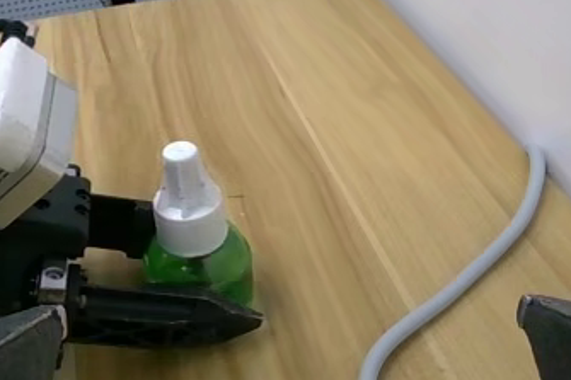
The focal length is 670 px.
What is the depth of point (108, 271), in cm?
33.2
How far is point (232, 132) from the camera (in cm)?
40.0
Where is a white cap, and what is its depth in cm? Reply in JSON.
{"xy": [191, 218], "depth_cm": 27.8}
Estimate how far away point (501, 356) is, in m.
0.269
